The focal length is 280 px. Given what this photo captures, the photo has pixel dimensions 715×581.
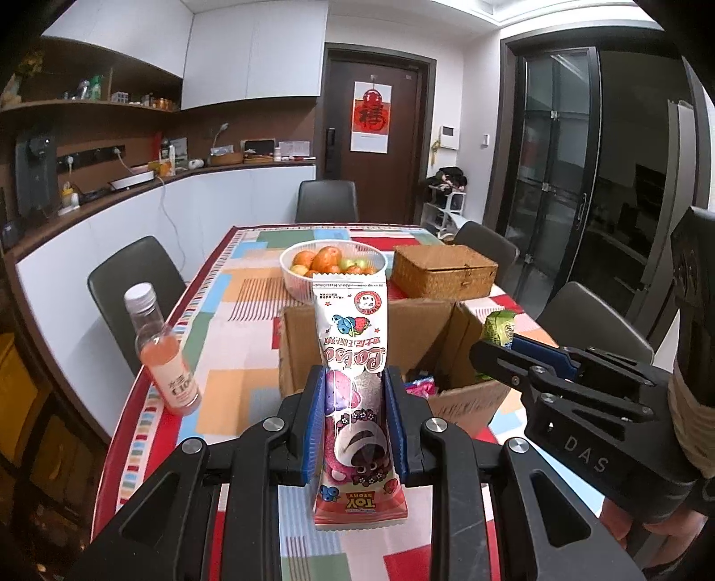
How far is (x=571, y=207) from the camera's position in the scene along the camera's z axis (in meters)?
1.130

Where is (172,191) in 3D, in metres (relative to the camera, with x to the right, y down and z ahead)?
(-1.080, -0.665, 1.270)

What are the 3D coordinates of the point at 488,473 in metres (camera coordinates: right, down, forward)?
(0.038, 0.049, 0.061)

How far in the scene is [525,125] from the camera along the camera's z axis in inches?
52.33

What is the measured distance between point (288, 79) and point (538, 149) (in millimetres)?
1722

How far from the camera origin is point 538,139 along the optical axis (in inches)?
49.39

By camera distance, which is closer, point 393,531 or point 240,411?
point 393,531

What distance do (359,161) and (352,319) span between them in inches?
96.08

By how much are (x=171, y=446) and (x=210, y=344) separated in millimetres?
221

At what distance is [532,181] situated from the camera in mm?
1413

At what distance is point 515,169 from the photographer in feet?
5.033

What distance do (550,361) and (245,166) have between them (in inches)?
80.04

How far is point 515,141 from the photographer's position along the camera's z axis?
1453 millimetres

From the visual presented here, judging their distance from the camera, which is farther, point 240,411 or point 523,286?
point 523,286

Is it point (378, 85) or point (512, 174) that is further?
point (378, 85)

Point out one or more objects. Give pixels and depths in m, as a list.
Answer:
- patterned tablecloth (224, 313): 0.550 m
- green packet (499, 329): 0.143 m
- lidded wicker box (443, 271): 0.597 m

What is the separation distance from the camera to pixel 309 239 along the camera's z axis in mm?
988

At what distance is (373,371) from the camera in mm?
119
